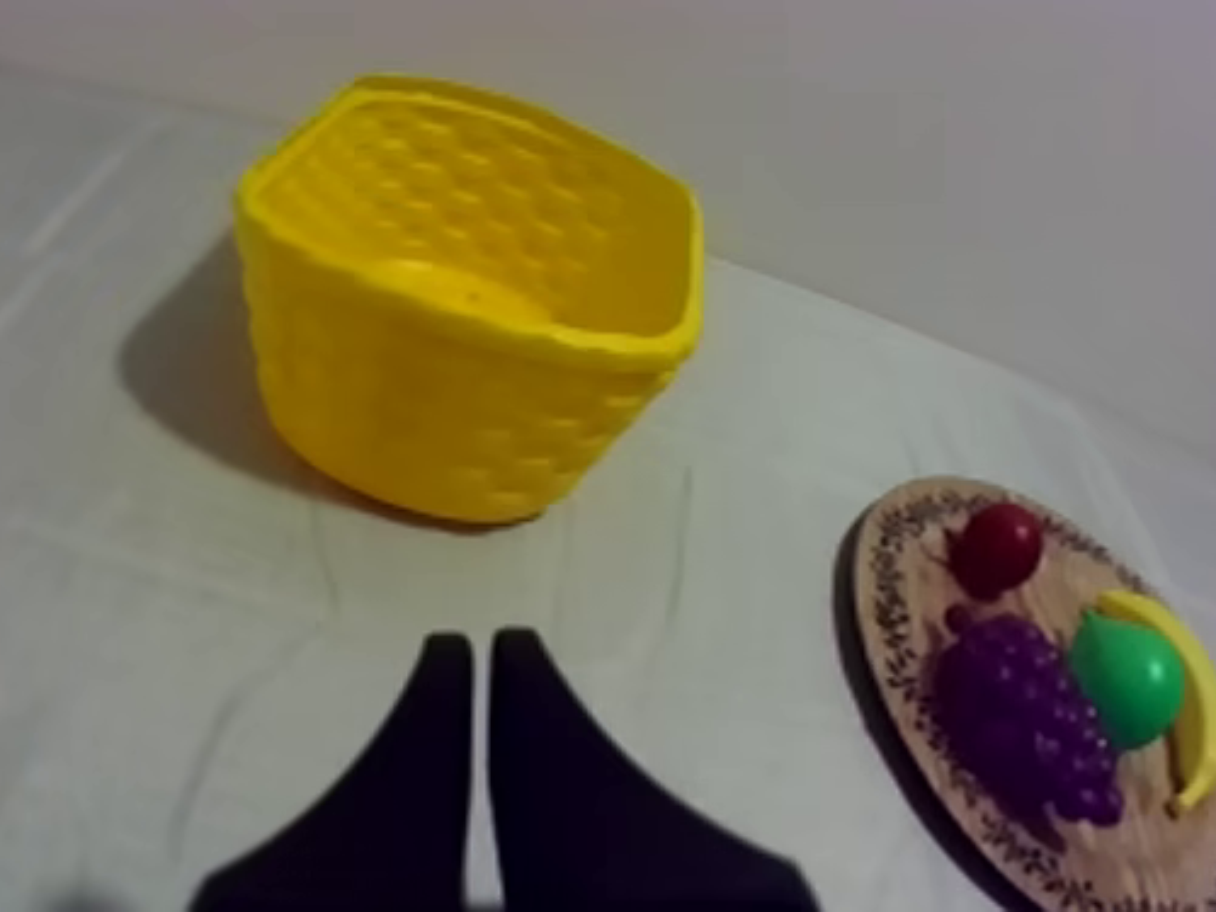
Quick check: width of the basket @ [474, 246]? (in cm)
17.3 centimetres.
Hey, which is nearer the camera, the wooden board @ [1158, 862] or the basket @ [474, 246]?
The wooden board.
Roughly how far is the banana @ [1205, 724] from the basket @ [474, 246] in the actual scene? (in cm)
52.0 centimetres.
